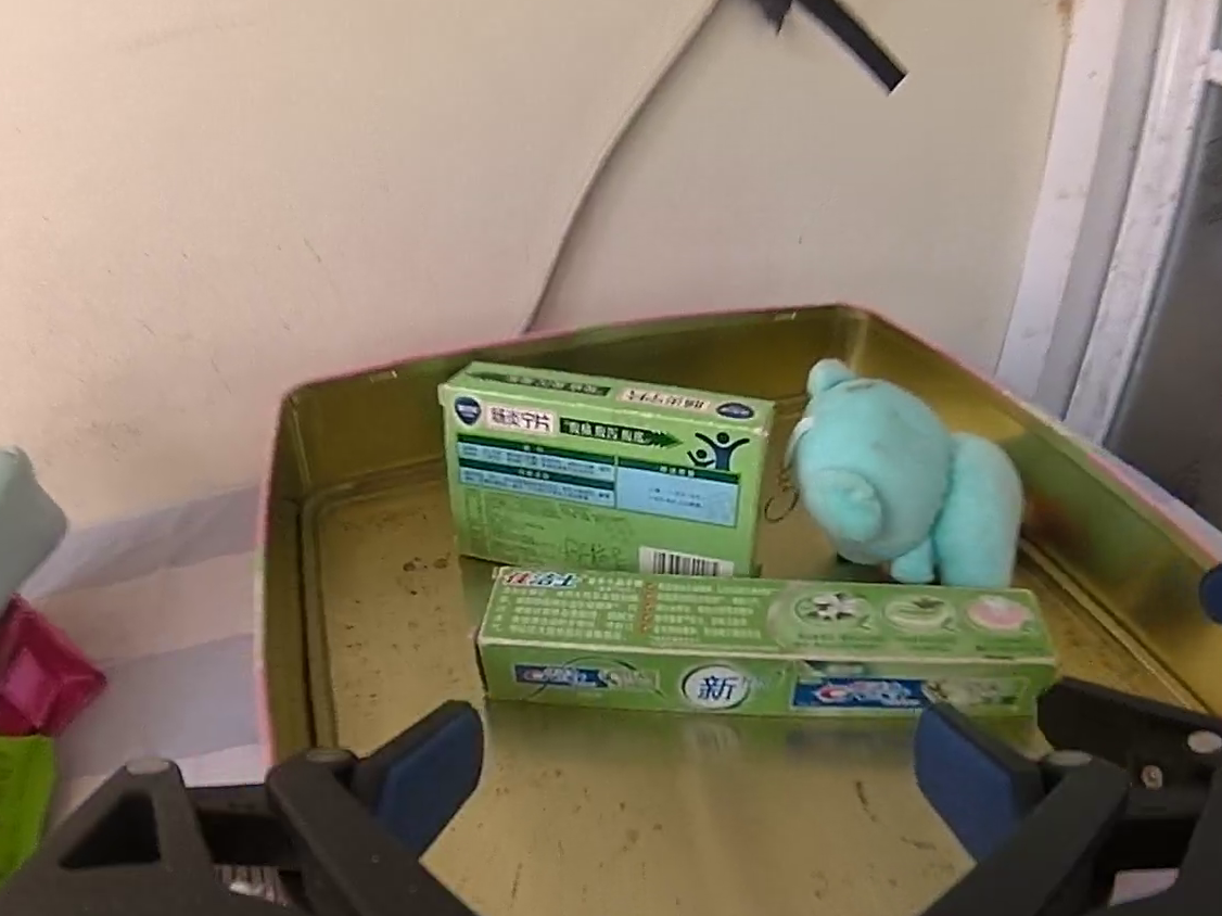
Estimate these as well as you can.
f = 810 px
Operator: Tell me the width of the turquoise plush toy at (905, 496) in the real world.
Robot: 61 millimetres
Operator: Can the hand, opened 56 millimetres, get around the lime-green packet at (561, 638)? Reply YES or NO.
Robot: YES
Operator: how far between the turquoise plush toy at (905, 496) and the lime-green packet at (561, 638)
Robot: 128 millimetres
